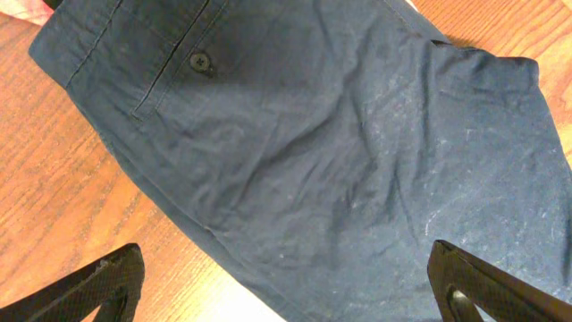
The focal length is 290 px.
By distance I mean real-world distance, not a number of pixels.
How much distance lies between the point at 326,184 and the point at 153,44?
18.3 cm

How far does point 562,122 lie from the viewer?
28.6 cm

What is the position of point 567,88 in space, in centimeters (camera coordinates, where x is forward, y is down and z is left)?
(28.7, -7.1, -28.4)

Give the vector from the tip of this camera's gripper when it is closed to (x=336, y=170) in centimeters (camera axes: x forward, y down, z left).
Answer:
(15.5, -2.6, -4.6)

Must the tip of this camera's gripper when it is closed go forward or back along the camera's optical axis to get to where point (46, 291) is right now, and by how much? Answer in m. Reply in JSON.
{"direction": "back", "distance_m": 0.031}

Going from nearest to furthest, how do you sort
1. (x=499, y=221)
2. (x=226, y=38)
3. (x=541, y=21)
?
(x=226, y=38) < (x=499, y=221) < (x=541, y=21)

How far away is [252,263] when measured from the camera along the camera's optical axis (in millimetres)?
252

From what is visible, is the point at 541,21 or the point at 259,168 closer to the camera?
the point at 259,168

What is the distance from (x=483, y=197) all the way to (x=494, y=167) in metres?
0.028

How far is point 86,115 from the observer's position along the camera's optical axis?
0.244 metres

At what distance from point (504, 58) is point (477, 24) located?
0.168ft

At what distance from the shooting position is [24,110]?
9.83 inches

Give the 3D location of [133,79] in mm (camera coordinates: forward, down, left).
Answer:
(237, -66, 123)

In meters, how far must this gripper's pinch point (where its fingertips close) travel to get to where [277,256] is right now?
0.166

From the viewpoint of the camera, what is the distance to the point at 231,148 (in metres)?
0.248

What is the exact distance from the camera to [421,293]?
0.872ft

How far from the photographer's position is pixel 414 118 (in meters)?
0.249

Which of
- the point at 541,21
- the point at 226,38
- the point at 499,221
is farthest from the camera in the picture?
the point at 541,21

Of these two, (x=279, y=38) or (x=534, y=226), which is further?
(x=534, y=226)

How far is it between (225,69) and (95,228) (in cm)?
18.0

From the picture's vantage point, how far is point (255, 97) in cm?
24.4

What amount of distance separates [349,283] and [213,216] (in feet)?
0.448

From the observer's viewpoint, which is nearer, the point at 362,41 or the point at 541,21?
the point at 362,41

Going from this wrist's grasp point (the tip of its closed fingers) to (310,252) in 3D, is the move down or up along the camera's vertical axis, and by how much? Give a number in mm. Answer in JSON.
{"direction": "down", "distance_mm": 47}

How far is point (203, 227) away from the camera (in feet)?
0.811

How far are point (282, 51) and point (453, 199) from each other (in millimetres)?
196

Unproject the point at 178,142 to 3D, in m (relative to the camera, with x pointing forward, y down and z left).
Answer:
(0.245, -0.014, 0.089)
